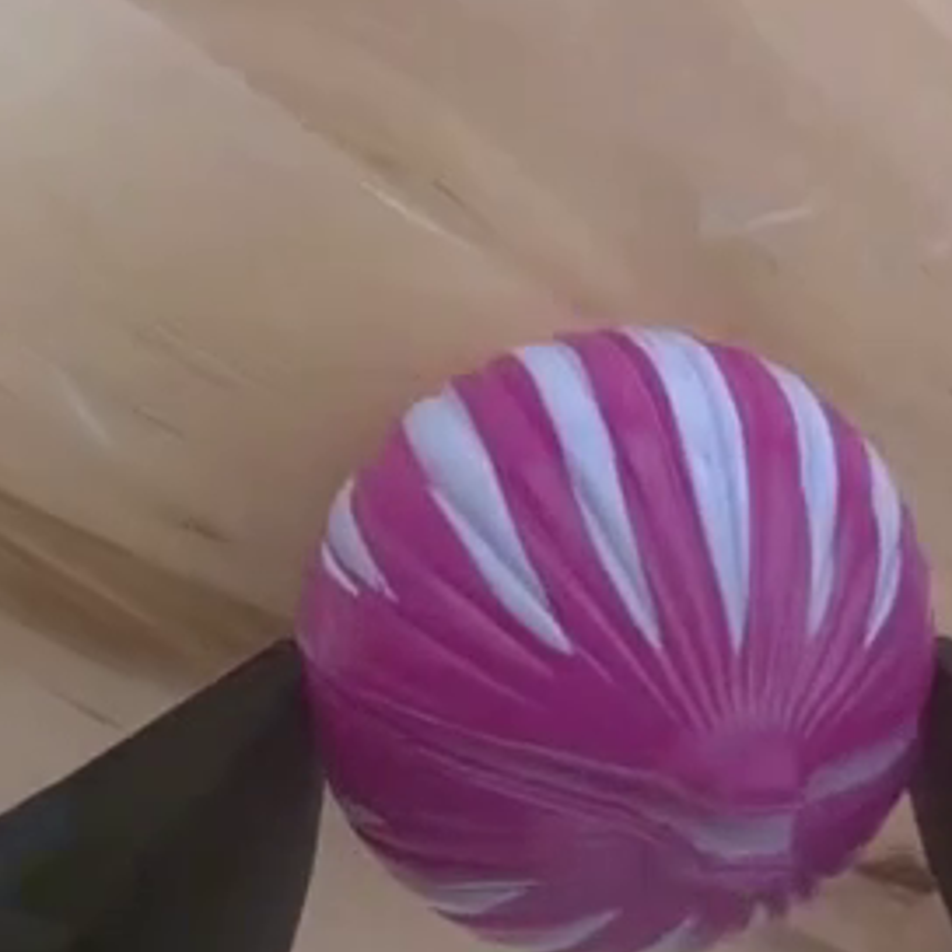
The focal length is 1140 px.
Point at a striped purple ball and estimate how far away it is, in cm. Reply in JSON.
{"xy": [614, 614], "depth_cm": 8.4}
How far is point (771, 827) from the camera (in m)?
0.085
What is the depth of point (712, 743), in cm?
8.3
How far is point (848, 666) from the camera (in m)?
0.088
